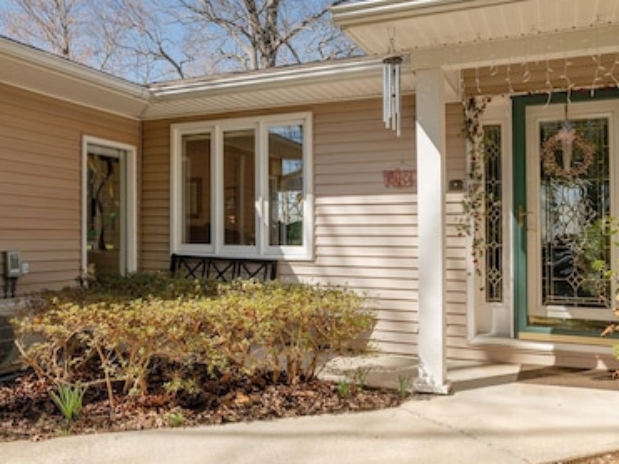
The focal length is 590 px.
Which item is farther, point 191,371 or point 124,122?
point 124,122

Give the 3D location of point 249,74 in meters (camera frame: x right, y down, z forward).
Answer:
(-0.57, -1.49, 5.50)

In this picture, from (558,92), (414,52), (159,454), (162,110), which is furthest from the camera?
(162,110)

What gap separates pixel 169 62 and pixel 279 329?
43.2ft

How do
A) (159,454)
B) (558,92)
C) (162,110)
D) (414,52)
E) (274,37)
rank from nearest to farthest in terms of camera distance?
1. (159,454)
2. (414,52)
3. (558,92)
4. (162,110)
5. (274,37)

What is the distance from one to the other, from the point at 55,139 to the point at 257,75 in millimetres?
2104

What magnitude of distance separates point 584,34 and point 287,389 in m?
3.18

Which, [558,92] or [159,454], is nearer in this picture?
[159,454]

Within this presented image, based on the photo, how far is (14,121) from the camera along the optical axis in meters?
5.27

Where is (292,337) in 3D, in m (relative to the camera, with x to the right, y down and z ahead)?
(-0.12, 0.76, 4.36)

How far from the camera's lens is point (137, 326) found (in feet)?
12.9

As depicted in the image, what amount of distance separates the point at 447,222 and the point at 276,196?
1.81 m

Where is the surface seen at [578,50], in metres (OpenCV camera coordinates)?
(1.81, -1.23, 4.02)

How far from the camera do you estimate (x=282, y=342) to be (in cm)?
438

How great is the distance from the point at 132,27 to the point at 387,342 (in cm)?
1272

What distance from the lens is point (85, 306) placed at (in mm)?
4209

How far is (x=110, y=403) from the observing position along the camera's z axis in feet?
13.3

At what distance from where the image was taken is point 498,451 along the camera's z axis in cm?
338

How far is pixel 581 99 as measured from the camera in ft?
17.4

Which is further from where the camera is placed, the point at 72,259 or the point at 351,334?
the point at 72,259

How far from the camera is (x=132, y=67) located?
15903mm

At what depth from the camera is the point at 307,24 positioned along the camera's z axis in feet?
45.9

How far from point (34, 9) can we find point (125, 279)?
41.1 feet
